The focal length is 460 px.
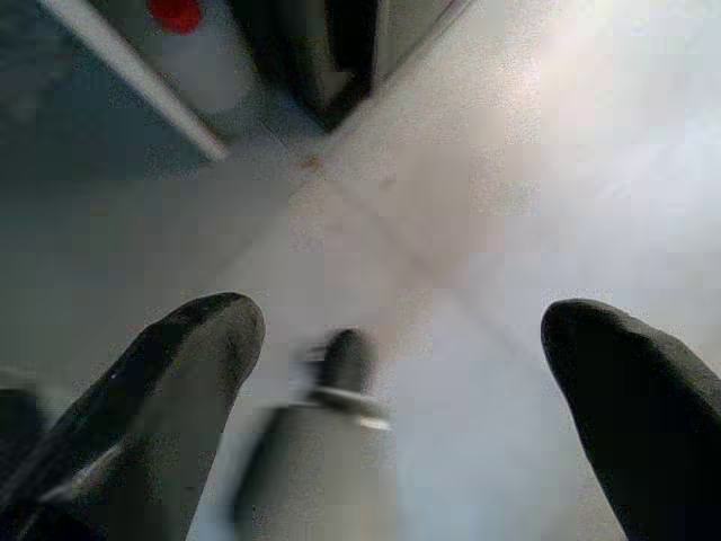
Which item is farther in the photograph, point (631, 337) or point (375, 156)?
point (375, 156)

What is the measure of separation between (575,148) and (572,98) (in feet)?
0.227

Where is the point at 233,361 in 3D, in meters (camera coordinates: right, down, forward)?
(-0.026, 0.019, 0.091)

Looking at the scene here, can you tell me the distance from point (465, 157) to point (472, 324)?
0.226 meters

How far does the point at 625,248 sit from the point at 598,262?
4.1 centimetres

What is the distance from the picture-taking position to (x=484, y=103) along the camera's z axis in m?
0.621

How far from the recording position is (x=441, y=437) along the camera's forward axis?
0.589 meters

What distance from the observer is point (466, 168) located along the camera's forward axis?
2.027 feet

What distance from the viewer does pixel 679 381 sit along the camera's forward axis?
65 millimetres

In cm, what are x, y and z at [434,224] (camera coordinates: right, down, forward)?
(9.8, -5.6, 61.5)

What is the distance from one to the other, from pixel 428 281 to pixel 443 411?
172 mm

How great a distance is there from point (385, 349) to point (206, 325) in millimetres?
539

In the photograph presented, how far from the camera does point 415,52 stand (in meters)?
0.619

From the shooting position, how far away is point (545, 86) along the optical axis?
0.618 meters

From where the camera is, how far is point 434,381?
0.598 meters

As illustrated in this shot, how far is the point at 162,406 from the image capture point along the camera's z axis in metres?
0.063

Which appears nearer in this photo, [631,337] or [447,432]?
[631,337]

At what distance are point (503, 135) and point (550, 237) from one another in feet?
0.495

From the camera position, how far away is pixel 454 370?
0.600 m

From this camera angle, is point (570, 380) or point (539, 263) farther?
point (539, 263)

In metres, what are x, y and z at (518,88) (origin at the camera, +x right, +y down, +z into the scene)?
(0.214, -0.242, 0.618)
